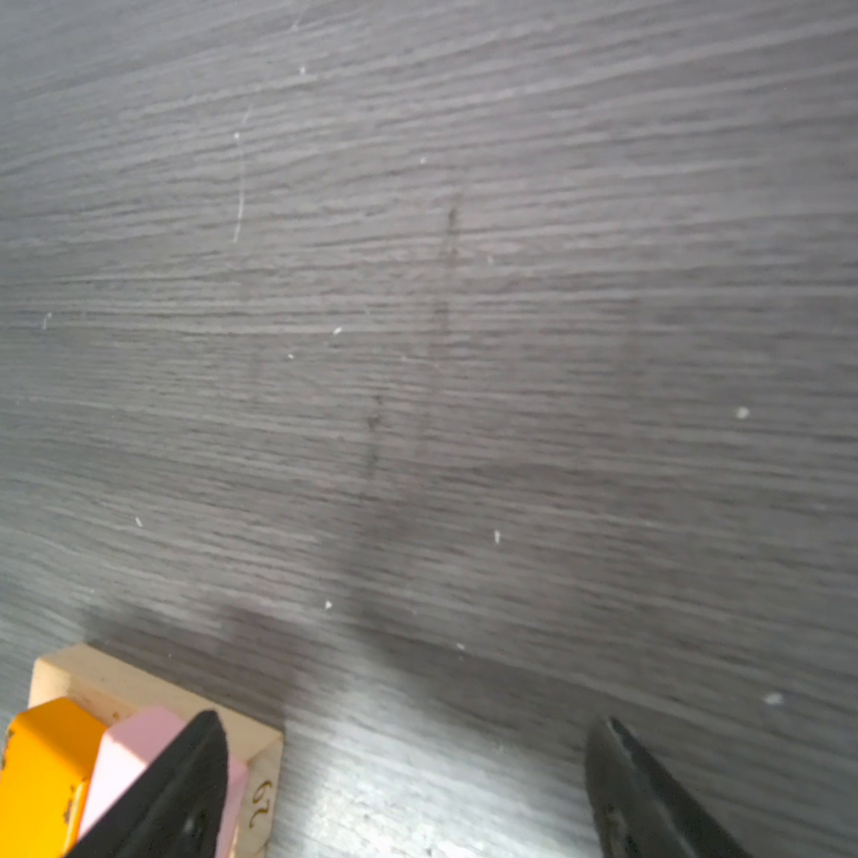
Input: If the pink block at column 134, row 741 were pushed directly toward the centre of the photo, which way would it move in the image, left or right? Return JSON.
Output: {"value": "right"}
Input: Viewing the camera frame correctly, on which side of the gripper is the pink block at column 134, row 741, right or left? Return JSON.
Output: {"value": "left"}
